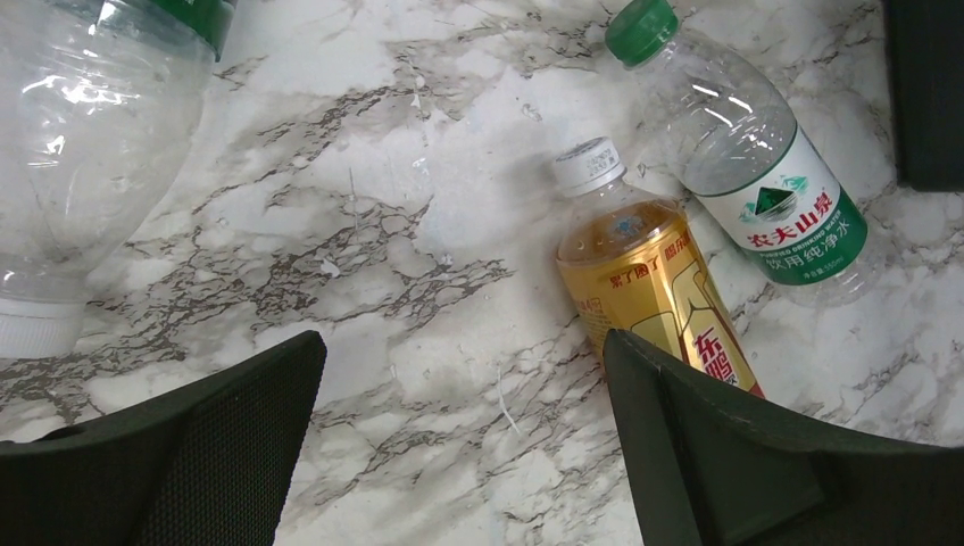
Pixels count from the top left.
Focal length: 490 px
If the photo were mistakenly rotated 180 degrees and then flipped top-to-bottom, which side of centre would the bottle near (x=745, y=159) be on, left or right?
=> left
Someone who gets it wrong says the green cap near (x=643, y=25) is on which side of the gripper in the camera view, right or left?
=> left
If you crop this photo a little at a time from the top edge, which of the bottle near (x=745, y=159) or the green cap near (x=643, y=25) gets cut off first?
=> the green cap
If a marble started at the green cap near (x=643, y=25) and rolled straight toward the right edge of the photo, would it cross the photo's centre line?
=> no
